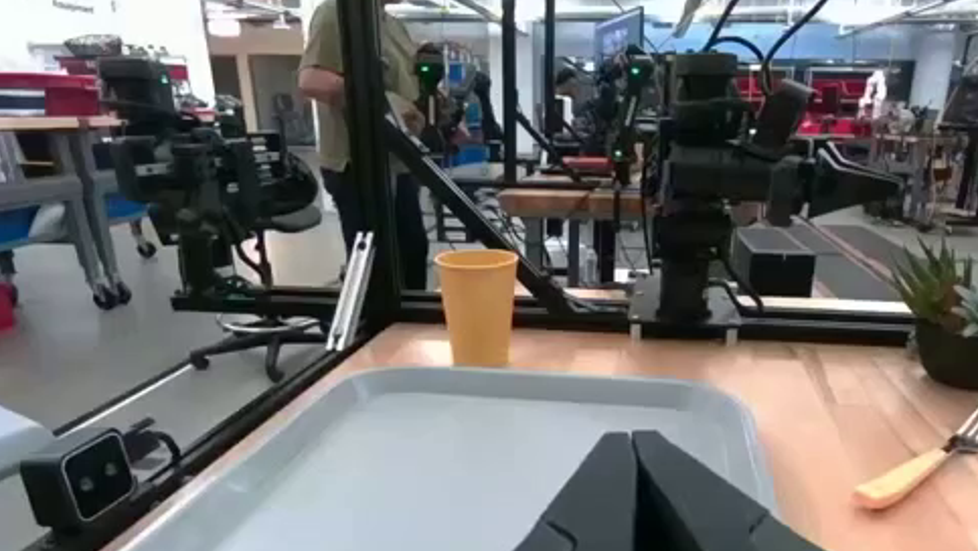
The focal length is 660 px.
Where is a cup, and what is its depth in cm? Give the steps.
Pixel: (478, 272)
Opposite edges: (444, 307), (513, 307)
Size in pixels = 513 - 444 = 69 px
Real size ~ 6.8 cm
Depth = focal length * real size / size in pixels = 660 * 6.8 / 69 = 65.0 cm
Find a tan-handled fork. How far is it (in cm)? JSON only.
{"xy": [887, 487], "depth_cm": 45.3}
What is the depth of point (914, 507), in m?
0.447
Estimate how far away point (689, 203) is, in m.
0.673
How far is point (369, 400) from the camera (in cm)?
59.5
